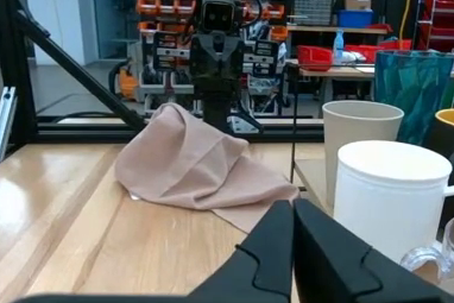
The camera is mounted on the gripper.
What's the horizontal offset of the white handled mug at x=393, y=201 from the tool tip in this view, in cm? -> 8.8 cm to the right
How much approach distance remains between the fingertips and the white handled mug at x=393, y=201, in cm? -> 14.1 cm
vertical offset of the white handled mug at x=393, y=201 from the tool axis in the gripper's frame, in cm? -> 7.2 cm down
